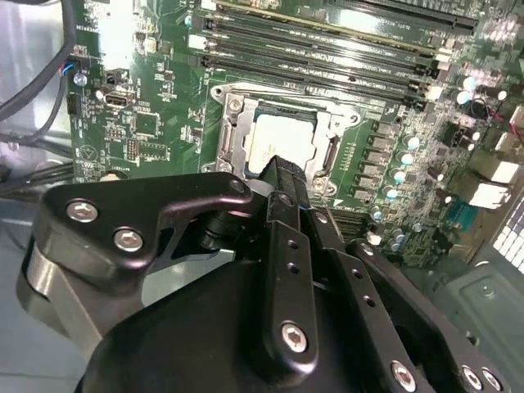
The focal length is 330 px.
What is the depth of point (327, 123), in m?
0.220
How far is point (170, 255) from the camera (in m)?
0.103
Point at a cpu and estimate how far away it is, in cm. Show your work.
Pixel: (280, 139)
Edges: (244, 144), (311, 139)
Apparent size = sqrt((311 - 244)^2 + (144 - 139)^2) = 67 px
True size ≈ 4.6 cm
Distance from the camera = focal length * true size / apparent size = 330 * 4.6 / 67 = 22.7 cm
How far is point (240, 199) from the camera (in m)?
0.110
